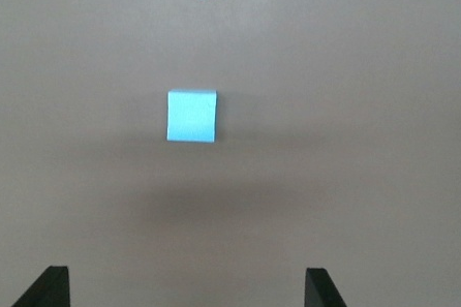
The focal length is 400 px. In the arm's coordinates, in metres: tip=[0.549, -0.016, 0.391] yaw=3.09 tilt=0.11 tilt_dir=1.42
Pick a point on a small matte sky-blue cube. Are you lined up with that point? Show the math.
Small matte sky-blue cube: pixel (191, 109)
Where the gripper would land: (209, 116)
Gap right in the picture ≈ -0.023 m
Gap up in the picture ≈ 0.010 m
Picture right, in the arm's axes = (cos(yaw), sin(yaw)) = (cos(3.09), sin(3.09)) = (-0.999, 0.052)
Picture up, in the arm's axes = (-sin(yaw), cos(yaw)) = (-0.052, -0.999)
Move = gap right × picture right + gap up × picture up = -0.023 × (-0.999, 0.052) + 0.010 × (-0.052, -0.999) = (0.022, -0.011) m
Target = tip + move = (0.549, -0.016) + (0.022, -0.011) = (0.571, -0.027) m
Length of the move = √(0.022² + (-0.011)²) = 0.025 m
Lined up (within 0.02 m)? 0.025 ≥ 0.02, so no
